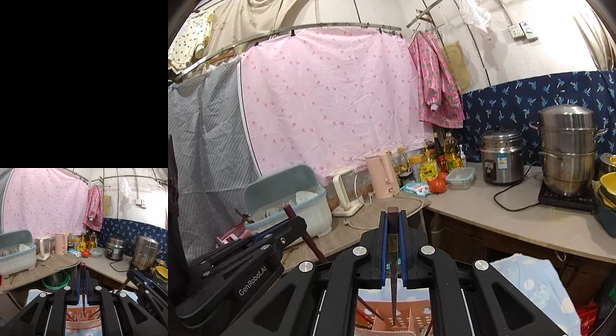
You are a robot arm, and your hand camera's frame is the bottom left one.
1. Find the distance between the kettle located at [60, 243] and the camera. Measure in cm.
The camera is 85.4 cm from the kettle located at [60, 243].
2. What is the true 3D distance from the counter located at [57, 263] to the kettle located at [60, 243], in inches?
My estimate is 9.8 in.
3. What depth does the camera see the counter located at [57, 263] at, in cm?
70.7 cm, roughly.
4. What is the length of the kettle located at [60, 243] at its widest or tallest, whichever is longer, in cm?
Somewhere around 25.7 cm.
